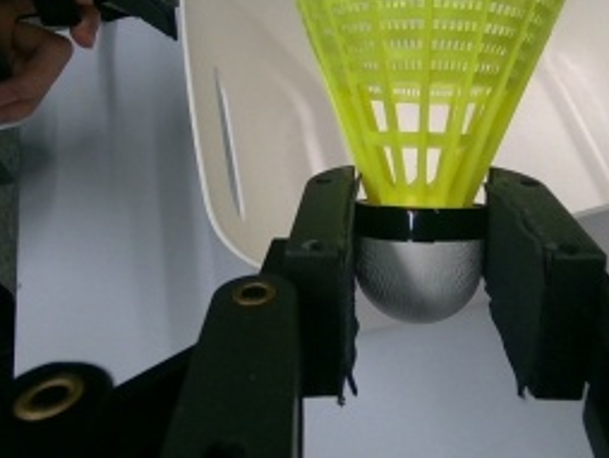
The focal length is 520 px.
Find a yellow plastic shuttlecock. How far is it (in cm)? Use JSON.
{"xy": [432, 39], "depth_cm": 8.3}
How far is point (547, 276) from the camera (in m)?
0.071
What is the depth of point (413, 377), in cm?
29.0
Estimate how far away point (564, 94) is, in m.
0.365
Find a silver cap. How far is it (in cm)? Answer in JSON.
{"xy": [418, 274], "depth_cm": 9.2}
